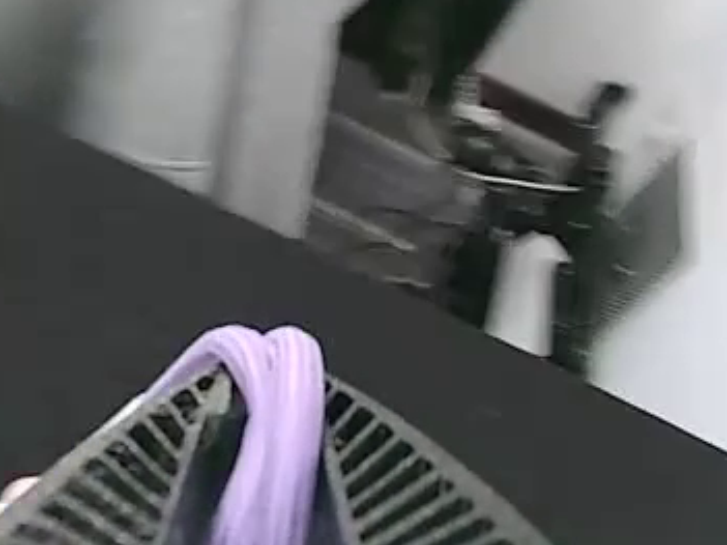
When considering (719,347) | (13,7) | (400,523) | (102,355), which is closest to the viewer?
(400,523)

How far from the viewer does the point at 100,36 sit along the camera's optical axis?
624 millimetres

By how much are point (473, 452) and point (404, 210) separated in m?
0.974

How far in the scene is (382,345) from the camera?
1.665ft

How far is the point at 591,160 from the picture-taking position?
148.6 cm

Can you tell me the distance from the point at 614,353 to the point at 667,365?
0.409 ft

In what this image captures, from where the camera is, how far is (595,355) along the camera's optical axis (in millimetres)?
1254

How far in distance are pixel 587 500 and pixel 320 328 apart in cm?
16.3

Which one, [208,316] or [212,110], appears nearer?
[208,316]

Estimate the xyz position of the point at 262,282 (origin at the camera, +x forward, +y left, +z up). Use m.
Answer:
(0.505, 0.055, -0.006)

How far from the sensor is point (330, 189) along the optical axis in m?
1.421

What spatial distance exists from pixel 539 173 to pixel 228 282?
3.733 feet

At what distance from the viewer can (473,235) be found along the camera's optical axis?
1.442 metres

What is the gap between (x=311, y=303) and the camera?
0.507 m

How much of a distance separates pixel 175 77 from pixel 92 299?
21.2 cm

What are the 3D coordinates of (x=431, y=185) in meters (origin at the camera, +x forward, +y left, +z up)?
(1.492, -0.109, 0.139)

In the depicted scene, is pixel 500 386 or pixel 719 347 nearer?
pixel 500 386

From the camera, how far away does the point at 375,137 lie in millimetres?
1511

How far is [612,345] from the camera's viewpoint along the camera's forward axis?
3.984 feet

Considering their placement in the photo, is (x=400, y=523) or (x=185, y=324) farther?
(x=185, y=324)

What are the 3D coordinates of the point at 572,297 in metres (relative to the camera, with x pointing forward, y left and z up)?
(1.305, -0.286, -0.034)

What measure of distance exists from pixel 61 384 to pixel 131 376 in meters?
0.033

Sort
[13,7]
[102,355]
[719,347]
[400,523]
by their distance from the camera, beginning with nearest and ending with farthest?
1. [400,523]
2. [102,355]
3. [13,7]
4. [719,347]
